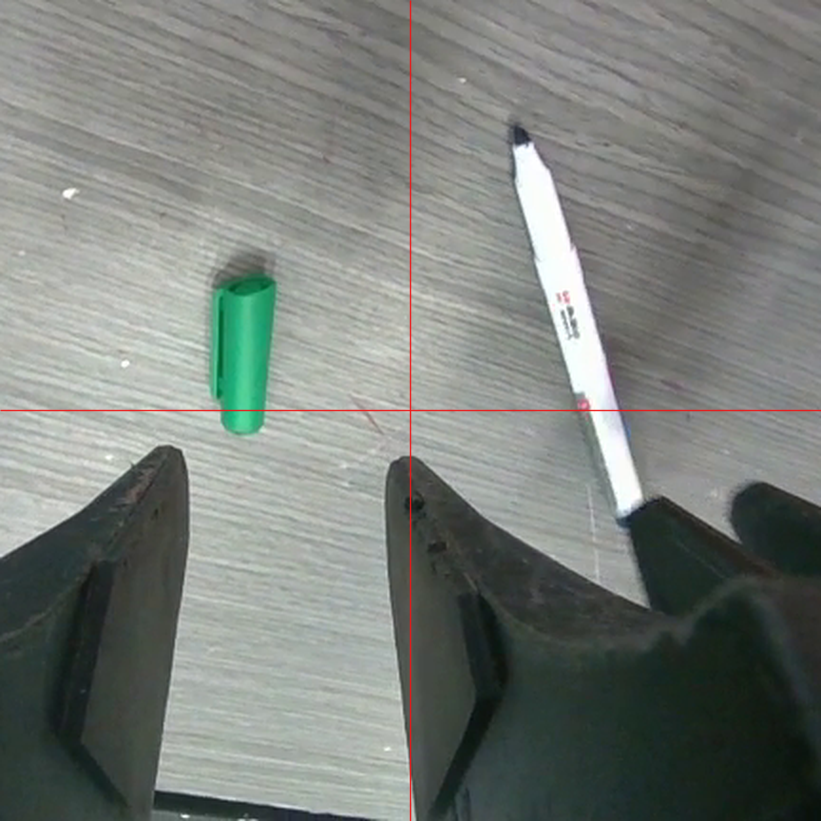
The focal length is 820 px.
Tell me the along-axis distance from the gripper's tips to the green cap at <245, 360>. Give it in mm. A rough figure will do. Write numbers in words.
Forty-five millimetres

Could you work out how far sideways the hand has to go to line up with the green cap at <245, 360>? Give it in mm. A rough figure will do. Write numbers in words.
Nine millimetres to the left

